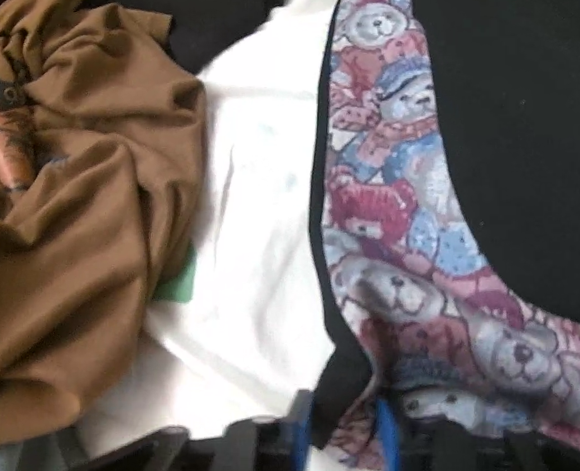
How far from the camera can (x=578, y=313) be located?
0.128 meters

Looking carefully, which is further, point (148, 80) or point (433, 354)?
point (148, 80)

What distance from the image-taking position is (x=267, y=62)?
227mm

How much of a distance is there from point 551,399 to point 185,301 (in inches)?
5.89

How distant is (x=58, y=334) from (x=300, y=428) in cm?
9.9

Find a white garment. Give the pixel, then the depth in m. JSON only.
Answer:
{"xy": [258, 180], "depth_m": 0.186}

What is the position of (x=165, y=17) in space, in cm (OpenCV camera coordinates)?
(-8.0, -13.7, 22.3)

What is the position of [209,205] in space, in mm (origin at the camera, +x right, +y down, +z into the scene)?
(-36, -14, 182)

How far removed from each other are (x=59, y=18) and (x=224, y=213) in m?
0.179

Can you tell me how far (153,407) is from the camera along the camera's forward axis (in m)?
0.157

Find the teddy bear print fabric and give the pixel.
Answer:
(391, 224)

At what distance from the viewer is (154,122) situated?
0.190 meters

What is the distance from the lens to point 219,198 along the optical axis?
0.183 metres

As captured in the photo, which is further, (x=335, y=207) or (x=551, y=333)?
(x=335, y=207)

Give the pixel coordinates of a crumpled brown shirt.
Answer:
(46, 180)

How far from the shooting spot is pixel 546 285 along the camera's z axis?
0.442ft

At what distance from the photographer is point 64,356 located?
128 mm

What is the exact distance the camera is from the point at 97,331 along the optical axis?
139 mm

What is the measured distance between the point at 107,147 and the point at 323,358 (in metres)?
0.131
